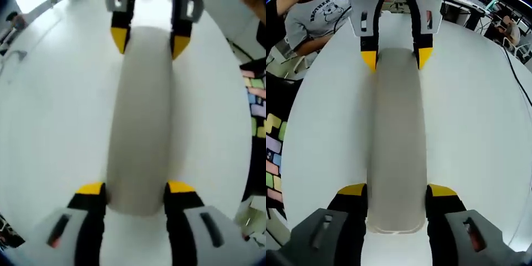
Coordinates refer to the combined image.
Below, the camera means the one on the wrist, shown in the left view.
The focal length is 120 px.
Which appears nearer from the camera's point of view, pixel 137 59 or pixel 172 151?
pixel 137 59

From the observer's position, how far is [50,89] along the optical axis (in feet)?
0.473

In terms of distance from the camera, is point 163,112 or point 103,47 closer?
point 163,112

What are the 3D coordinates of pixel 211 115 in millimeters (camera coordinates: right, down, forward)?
(107, -24, 133)

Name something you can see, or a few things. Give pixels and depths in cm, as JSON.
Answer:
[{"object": "cutlery case", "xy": [140, 121], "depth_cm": 9.2}, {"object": "white counter", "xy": [49, 139], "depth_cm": 13.2}]

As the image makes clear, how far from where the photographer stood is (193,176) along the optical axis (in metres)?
0.122

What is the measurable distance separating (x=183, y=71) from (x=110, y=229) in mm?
246

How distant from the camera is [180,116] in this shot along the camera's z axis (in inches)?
5.23

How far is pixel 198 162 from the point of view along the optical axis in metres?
0.124

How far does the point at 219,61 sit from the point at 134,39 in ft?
0.597

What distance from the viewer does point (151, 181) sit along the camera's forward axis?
0.089 meters

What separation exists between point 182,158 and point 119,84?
108mm

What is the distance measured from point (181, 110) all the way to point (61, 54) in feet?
0.783

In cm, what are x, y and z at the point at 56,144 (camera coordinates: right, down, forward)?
(-10.3, 1.6, 13.1)

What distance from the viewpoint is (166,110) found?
0.321 feet

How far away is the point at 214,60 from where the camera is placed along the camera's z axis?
149 mm

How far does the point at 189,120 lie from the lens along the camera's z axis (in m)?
0.132

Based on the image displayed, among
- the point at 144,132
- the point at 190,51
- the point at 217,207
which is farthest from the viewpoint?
the point at 190,51
